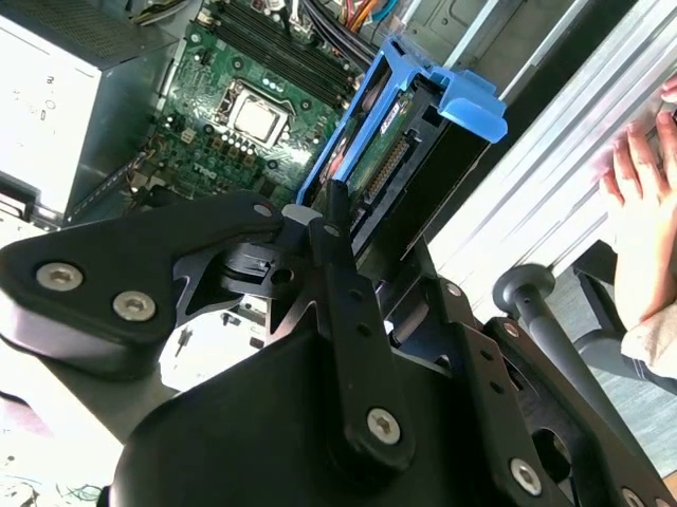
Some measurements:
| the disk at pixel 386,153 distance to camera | 13.3 cm |
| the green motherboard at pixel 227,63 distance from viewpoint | 39.9 cm |
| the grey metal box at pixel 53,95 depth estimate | 28.2 cm |
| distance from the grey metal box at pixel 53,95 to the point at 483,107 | 29.6 cm |
